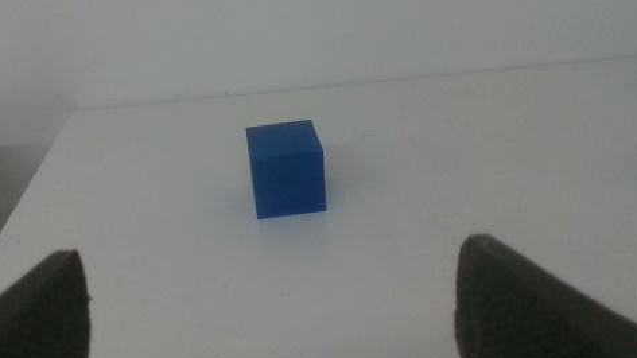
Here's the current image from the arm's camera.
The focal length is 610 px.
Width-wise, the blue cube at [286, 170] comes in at 5.1 cm.
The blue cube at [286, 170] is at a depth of 41.9 cm.
